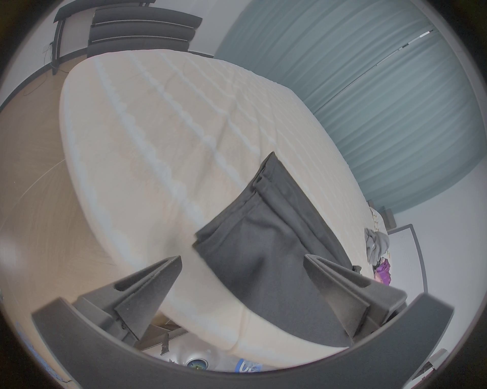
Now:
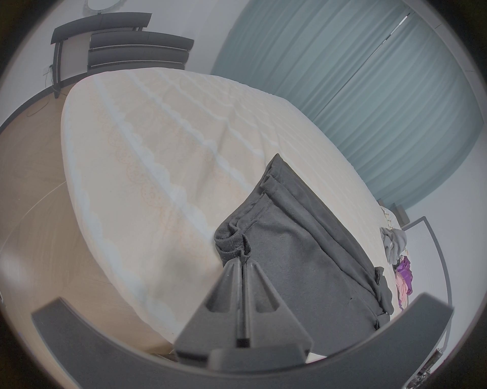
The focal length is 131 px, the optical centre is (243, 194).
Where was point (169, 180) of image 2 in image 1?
[171, 176]
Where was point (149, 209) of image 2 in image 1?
[154, 203]
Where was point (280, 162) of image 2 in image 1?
[274, 162]
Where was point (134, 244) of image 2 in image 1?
[141, 234]
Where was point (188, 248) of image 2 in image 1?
[187, 238]
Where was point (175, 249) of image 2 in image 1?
[176, 238]
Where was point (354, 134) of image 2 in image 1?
[355, 134]
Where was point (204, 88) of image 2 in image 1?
[208, 75]
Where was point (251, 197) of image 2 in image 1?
[243, 194]
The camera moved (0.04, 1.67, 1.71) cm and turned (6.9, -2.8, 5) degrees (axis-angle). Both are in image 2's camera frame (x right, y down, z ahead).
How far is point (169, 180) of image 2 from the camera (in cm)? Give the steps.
Match in image 1: (171, 176)
Lens distortion: too large to triangulate
Depth by eye ≈ 11.7 cm
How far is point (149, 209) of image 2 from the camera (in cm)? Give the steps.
Match in image 1: (154, 203)
Lens distortion: too large to triangulate
Depth by eye ≈ 9.6 cm
